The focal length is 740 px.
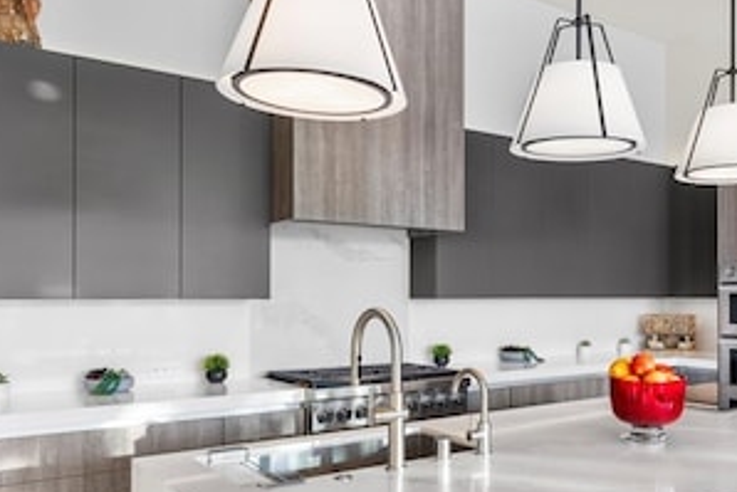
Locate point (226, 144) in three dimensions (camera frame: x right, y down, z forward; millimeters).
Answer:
(-613, -447, 3574)

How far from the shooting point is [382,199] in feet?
12.2

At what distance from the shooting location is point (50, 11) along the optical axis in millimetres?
3558

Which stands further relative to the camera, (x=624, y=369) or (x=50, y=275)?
(x=50, y=275)

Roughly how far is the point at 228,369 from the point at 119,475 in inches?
31.7

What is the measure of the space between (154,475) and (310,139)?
6.66 ft

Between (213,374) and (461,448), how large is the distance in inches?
70.0

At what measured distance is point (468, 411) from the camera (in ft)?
12.6

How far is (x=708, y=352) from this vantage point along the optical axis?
5050 millimetres

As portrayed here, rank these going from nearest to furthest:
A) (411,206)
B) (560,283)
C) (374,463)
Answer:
(374,463) → (411,206) → (560,283)

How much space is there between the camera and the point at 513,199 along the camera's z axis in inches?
174

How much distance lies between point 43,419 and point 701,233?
168 inches

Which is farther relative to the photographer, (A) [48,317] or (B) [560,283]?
(B) [560,283]

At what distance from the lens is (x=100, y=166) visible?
130 inches

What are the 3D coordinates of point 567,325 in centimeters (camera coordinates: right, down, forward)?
(139, 55, 498)

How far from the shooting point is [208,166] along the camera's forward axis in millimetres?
3526

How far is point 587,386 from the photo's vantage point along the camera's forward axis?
440 centimetres

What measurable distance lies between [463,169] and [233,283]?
4.50ft

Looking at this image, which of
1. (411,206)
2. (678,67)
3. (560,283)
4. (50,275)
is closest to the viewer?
(50,275)

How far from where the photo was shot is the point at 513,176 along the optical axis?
14.5ft

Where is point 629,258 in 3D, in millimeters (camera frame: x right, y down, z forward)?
(1783, 83, 4841)

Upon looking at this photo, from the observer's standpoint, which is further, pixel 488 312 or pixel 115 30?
pixel 488 312

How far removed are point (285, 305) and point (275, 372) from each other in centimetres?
35
